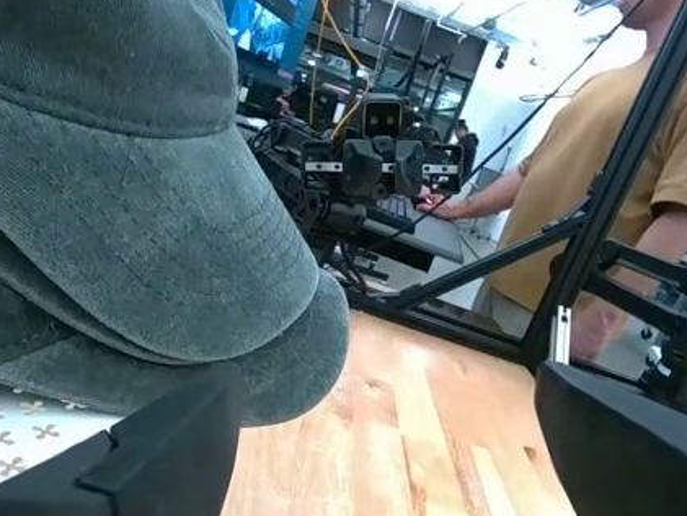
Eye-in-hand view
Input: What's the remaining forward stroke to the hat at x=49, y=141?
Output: 4.8 centimetres.
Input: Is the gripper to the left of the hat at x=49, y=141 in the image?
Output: No.
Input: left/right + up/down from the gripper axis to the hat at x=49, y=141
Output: 8.7 centimetres to the left, 4.4 centimetres up.
